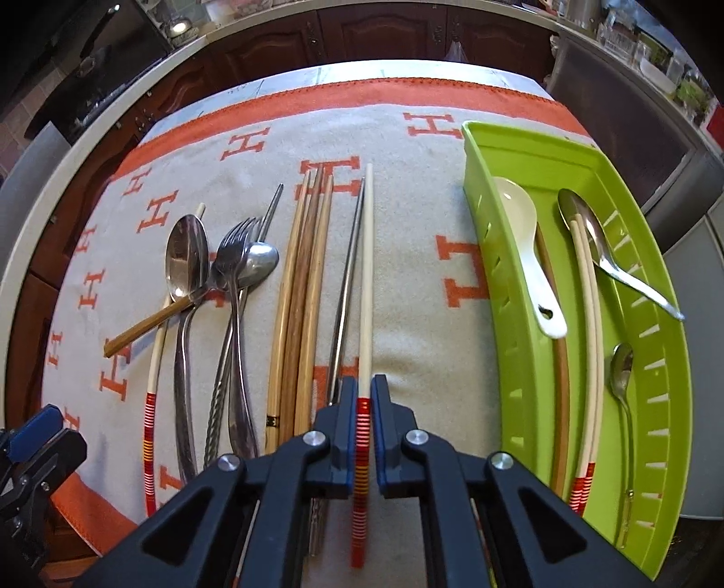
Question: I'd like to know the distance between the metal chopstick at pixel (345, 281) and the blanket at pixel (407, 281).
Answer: about 3.3 cm

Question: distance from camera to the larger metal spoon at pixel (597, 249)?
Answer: about 12.8 cm

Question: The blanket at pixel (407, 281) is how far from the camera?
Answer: about 14.5 cm

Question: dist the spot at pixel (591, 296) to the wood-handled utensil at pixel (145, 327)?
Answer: about 27.1 cm

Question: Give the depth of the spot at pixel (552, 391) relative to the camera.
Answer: about 11.4 cm

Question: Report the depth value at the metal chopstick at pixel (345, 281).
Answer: about 14.7 cm

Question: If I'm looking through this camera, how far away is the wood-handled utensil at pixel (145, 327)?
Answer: about 14.0 cm

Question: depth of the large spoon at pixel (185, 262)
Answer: about 14.7 cm

